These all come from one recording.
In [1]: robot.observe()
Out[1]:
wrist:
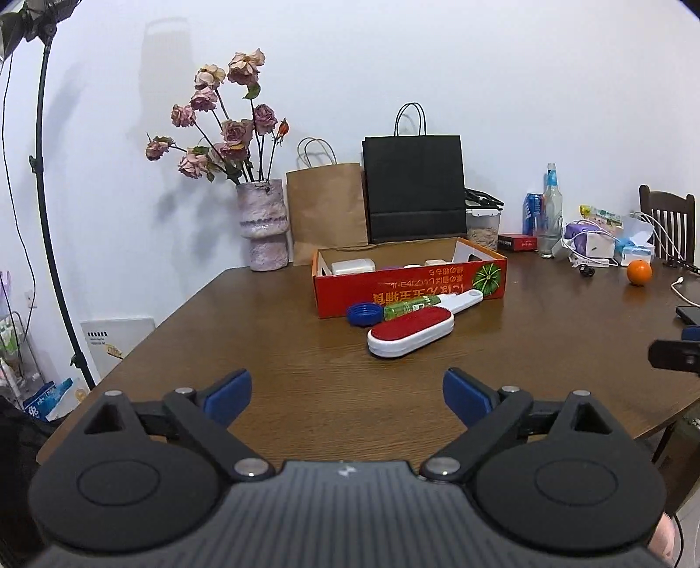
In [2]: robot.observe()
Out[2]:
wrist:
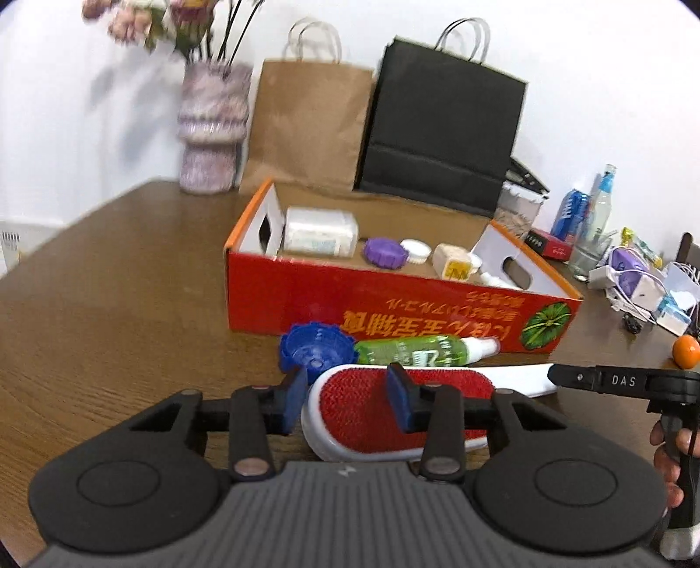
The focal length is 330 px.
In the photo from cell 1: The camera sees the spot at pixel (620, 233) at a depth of 0.74m.
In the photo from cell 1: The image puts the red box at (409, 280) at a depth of 0.51m.
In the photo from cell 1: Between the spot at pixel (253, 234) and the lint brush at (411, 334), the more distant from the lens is the spot at pixel (253, 234).
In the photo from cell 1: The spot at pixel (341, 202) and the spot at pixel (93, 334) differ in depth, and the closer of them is the spot at pixel (341, 202).
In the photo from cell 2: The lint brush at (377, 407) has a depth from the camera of 0.14m.
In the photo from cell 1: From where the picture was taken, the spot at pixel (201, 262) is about 0.98m away.
